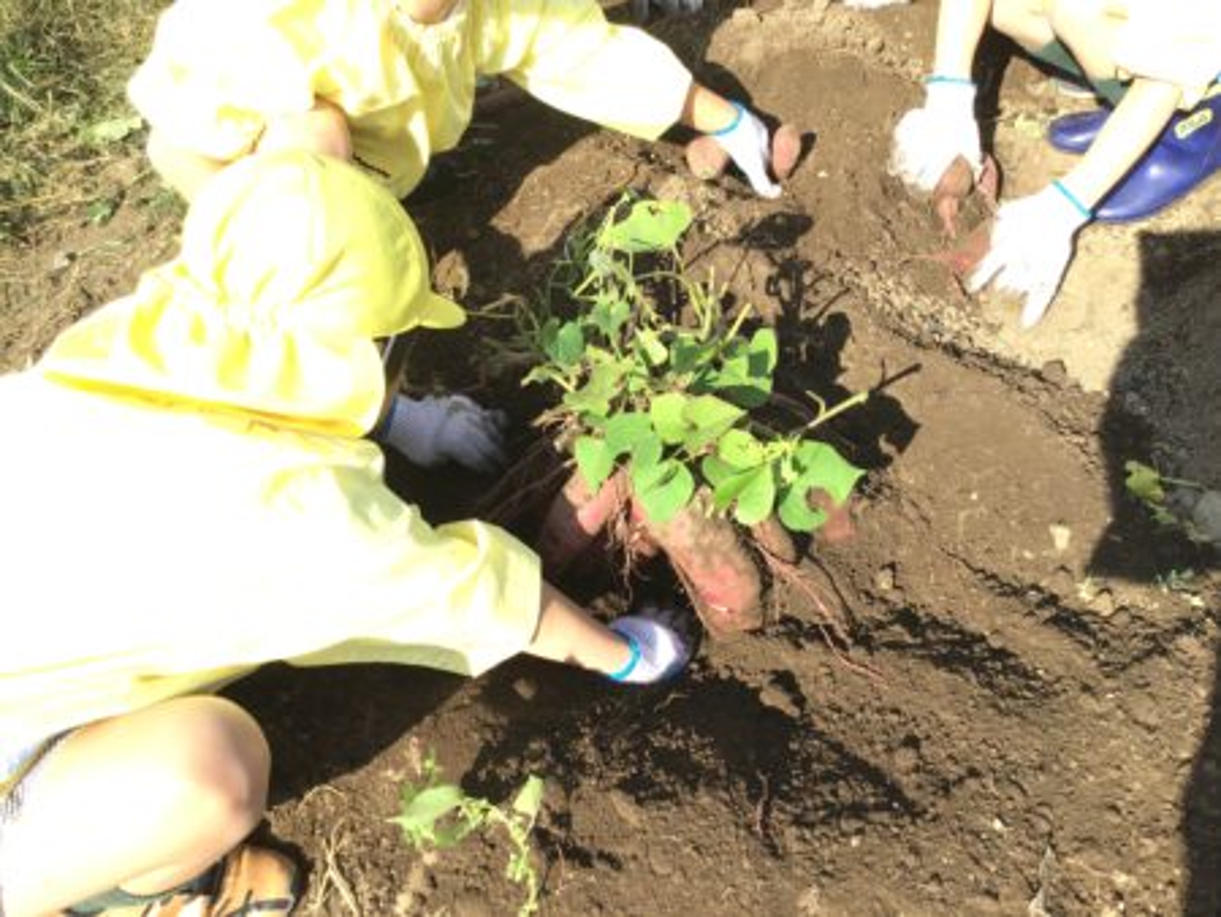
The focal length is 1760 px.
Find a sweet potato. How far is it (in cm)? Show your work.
Location: (709, 565)
Edges: (636, 503), (752, 628)
Size in pixels = sqrt((752 - 636)**2 + (628 - 503)**2) = 171 px
Real size ~ 15.4 cm
Distance from the camera = focal length * real size / size in pixels = 1760 * 15.4 / 171 = 158.5 cm
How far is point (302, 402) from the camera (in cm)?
133.0
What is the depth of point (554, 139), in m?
1.99
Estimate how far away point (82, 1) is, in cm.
237.8
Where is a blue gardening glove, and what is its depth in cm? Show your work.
Location: (1032, 248)
Edges: (1010, 291), (1062, 185)
Size in pixels = sqrt((1062 - 1010)**2 + (291 - 185)**2) = 118 px
Real size ~ 12.6 cm
Distance from the camera = focal length * real size / size in pixels = 1760 * 12.6 / 118 = 187.9 cm
